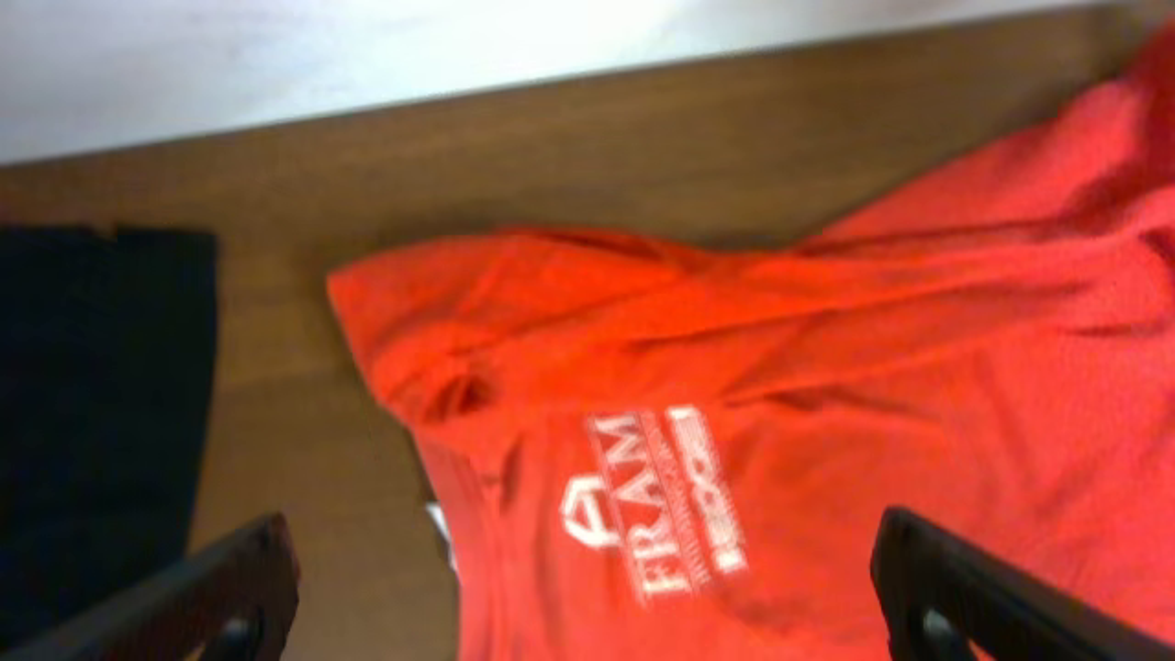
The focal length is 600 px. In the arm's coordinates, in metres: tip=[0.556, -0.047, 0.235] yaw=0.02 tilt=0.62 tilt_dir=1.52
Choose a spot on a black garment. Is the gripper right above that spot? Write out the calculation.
Black garment: pixel (107, 300)
Going straight down, the gripper lands at: (564, 461)
Error right in the image ≈ -0.250 m
Error up in the image ≈ 0.085 m
Image right, in the arm's axes = (cos(yaw), sin(yaw)) = (cos(0.02), sin(0.02)) = (1.000, 0.020)
Image up, in the arm's axes = (-sin(yaw), cos(yaw)) = (-0.020, 1.000)
Move = error right × image right + error up × image up = -0.250 × (1.000, 0.020) + 0.085 × (-0.020, 1.000) = (-0.252, 0.080) m
Target = tip + move = (0.556, -0.047) + (-0.252, 0.080) = (0.304, 0.033) m
Length of the move = √((-0.252)² + 0.080²) = 0.264 m
Lined up (within 0.02 m)? 0.264 ≥ 0.02, so no
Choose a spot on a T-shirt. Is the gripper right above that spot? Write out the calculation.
T-shirt: pixel (680, 404)
Going straight down, the gripper lands at: (564, 461)
Error right in the image ≈ 0.064 m
Error up in the image ≈ 0.032 m
Image right, in the arm's axes = (cos(yaw), sin(yaw)) = (cos(0.02), sin(0.02)) = (1.000, 0.020)
Image up, in the arm's axes = (-sin(yaw), cos(yaw)) = (-0.020, 1.000)
Move = error right × image right + error up × image up = 0.064 × (1.000, 0.020) + 0.032 × (-0.020, 1.000) = (0.063, 0.033) m
Target = tip + move = (0.556, -0.047) + (0.063, 0.033) = (0.619, -0.014) m
Length of the move = √(0.063² + 0.033²) = 0.071 m
Lined up (within 0.02 m)? 0.071 ≥ 0.02, so no
